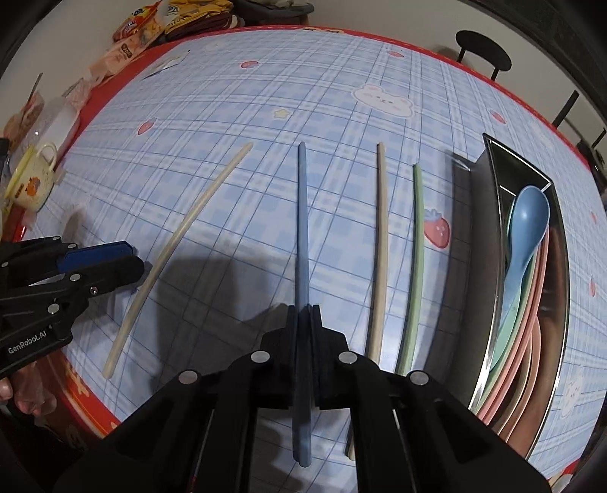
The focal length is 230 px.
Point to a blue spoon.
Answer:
(526,228)

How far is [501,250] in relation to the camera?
0.310 feet

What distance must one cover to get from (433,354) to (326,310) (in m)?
0.07

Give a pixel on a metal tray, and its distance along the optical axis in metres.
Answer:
(489,235), 0.110 metres

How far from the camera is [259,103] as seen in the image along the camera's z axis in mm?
198

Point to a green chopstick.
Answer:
(415, 258)

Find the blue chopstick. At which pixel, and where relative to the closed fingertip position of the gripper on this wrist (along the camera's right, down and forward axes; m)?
(302, 212), offset (0.000, -0.062, 0.023)

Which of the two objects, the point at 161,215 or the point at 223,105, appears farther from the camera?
the point at 223,105

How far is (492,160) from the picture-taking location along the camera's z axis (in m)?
0.12

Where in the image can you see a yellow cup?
(32,182)

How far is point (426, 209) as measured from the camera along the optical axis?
0.489 ft

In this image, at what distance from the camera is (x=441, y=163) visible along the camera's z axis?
0.536 ft

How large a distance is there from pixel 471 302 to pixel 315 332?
0.10 metres

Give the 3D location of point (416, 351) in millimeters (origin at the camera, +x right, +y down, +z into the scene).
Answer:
(68, 59, 118)

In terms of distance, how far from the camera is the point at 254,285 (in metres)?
0.14

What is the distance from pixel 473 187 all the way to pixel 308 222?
143 millimetres

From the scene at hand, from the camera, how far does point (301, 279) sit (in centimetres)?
13.7

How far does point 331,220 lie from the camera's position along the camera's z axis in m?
0.15

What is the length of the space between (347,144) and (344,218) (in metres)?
0.07

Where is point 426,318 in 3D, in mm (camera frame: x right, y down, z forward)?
(77, 41, 125)

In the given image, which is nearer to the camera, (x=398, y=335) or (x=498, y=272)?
(x=498, y=272)

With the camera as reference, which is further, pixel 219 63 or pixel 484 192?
pixel 219 63
